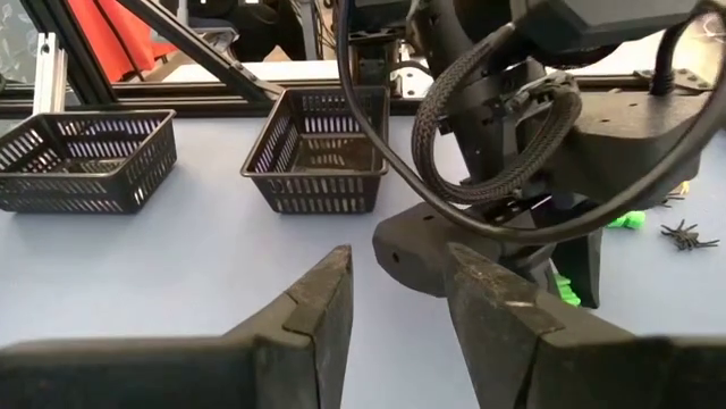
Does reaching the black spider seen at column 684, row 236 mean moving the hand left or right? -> right
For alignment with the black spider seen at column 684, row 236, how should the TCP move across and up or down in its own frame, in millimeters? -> right 229 millimeters; down 63 millimeters
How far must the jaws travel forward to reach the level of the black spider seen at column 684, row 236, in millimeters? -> around 151 millimeters
